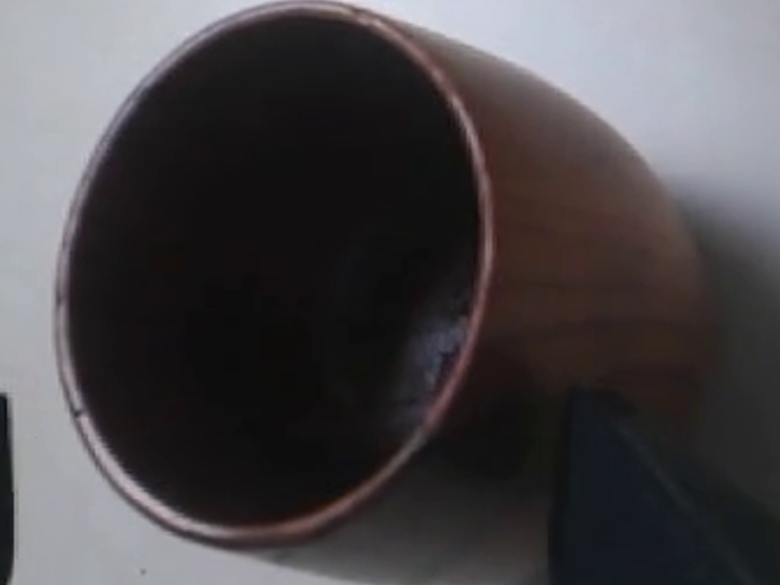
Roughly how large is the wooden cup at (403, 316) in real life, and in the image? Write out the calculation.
Actual size ~ 8.8 cm
Opposite edges: (72, 206), (691, 412)
Size in pixels = sqrt((691 - 72)**2 + (412 - 206)**2) = 652 px
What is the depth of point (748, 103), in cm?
18.5
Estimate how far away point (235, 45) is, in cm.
15.3
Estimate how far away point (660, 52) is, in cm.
19.6
